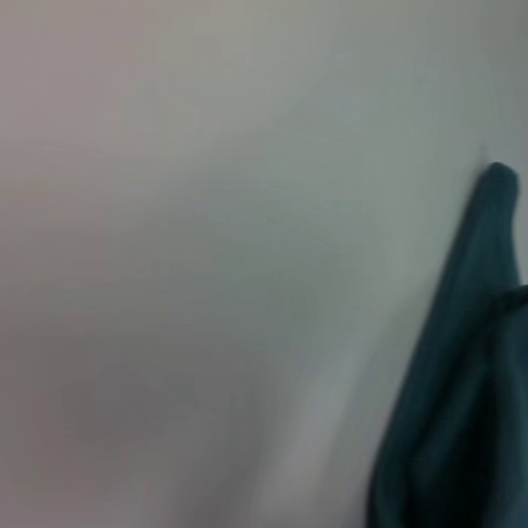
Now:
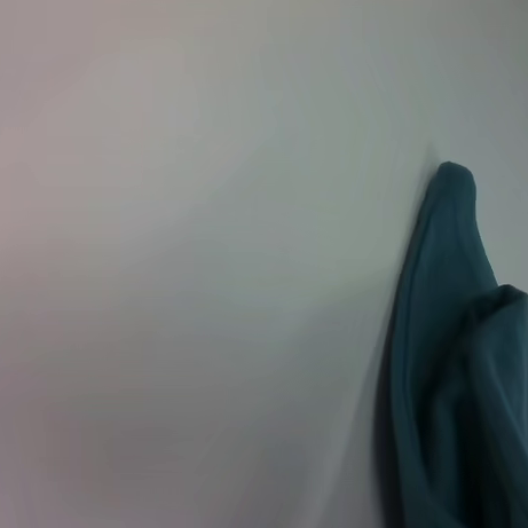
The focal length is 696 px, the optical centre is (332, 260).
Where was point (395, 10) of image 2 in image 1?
[470, 15]
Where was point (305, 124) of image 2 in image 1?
[393, 108]
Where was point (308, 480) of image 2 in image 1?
[361, 427]
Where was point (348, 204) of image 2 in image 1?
[415, 188]
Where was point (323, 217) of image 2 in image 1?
[396, 195]
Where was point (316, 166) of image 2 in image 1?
[397, 148]
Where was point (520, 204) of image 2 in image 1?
out of view
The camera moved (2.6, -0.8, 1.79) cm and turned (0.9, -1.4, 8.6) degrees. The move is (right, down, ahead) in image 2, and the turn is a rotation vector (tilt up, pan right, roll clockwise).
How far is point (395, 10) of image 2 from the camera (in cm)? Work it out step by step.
Same point in image 1: (470, 15)
Lens distortion: small
With the camera's turn undone = (470, 15) rotated by (-0.9, 1.4, -8.6) degrees = (449, 7)
Disparity in x = 449 - 395 = 54 px
Pixels from centre = 449 - 332 = 117 px
Depth = (focal length · move right - pixels from centre · move ahead) / disparity = (696 · 2.6 - 117 · 1.79) / 54 = (1809.6 - 209.43) / 54 = 1600.17 / 54 = 29.6 cm
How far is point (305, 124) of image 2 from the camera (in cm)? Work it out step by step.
Same point in image 1: (393, 108)
Lens distortion: small
With the camera's turn undone = (393, 108) rotated by (-0.9, 1.4, -8.6) degrees = (387, 110)
Disparity in x = 387 - 305 = 82 px
Pixels from centre = 387 - 332 = 55 px
Depth = (focal length · move right - pixels from centre · move ahead) / disparity = (696 · 2.6 - 55 · 1.79) / 82 = (1809.6 - 98.45) / 82 = 1711.15 / 82 = 20.9 cm
